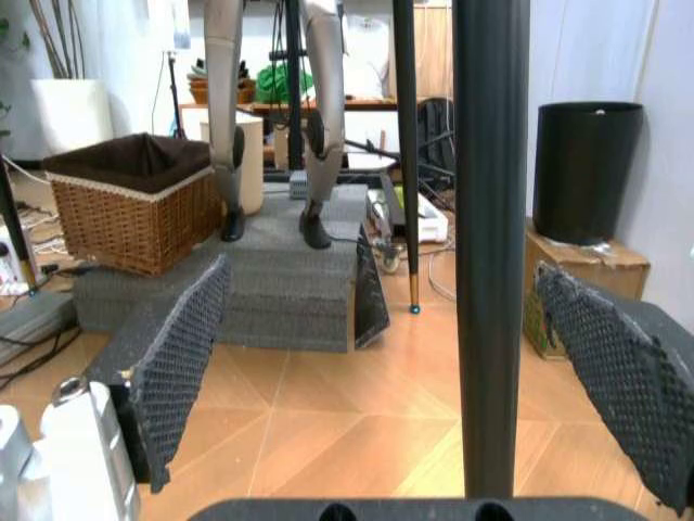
From where the picture was taken, the surface at (x=124, y=96) is about 245.7 cm away.
From where the picture was taken, the surface at (x=518, y=93) is about 22.6 cm away.
From where the picture was taken, the surface at (x=414, y=459) is about 62.7 cm away.
From where the picture was taken, the surface at (x=586, y=67) is about 100.2 cm away.
From where the picture was taken, the surface at (x=167, y=381) is about 8.3 cm away.
